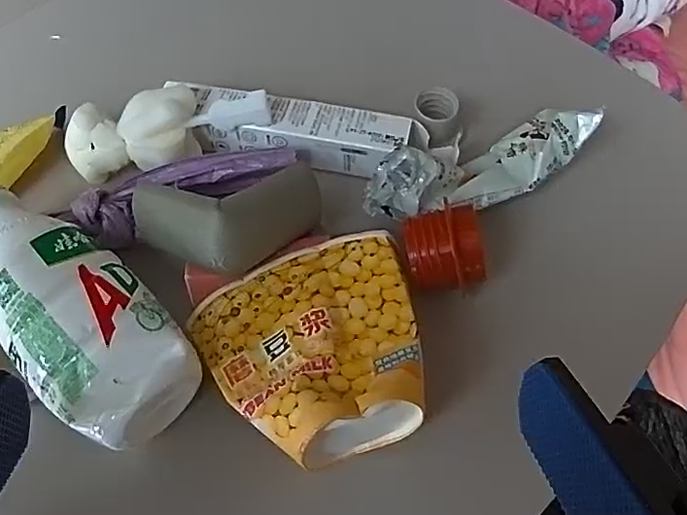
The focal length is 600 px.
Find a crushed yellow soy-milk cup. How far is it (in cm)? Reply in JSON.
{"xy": [323, 338], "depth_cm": 22.3}
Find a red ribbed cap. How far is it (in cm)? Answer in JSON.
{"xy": [449, 246], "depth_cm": 24.3}
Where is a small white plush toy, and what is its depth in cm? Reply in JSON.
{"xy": [128, 127], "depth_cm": 29.9}
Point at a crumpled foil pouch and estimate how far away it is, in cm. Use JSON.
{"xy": [506, 149], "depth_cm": 30.3}
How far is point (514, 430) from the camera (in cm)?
22.4
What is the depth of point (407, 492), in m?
0.213
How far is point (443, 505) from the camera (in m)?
0.208
